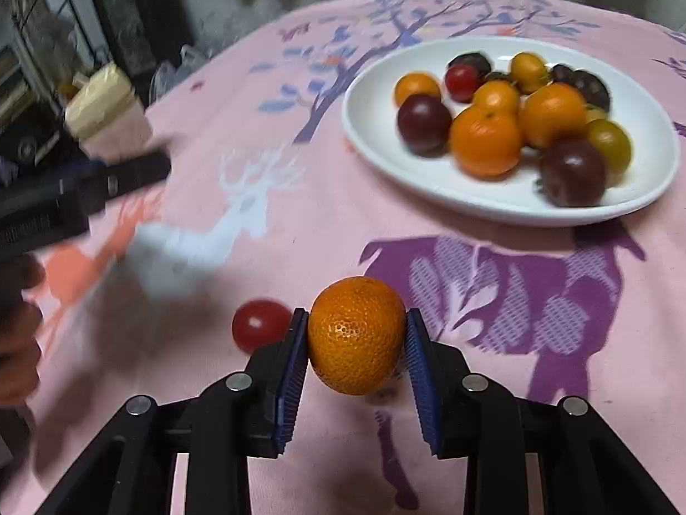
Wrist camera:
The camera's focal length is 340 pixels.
Would a 0.066 metres slot accommodate the orange near (357, 318) widthwise?
Answer:
Yes.
Which object lies further away from the lens, the white plate or the red tomato near (262, 321)? Use a full sentence.
Answer:
Checking the white plate against the red tomato near (262, 321), the farther from the camera turns out to be the white plate.
Along the viewing direction, how far away is the orange near (357, 318)? Use a full sentence.
Answer:
The orange near (357, 318) lies at roughly 0.105 metres from the camera.
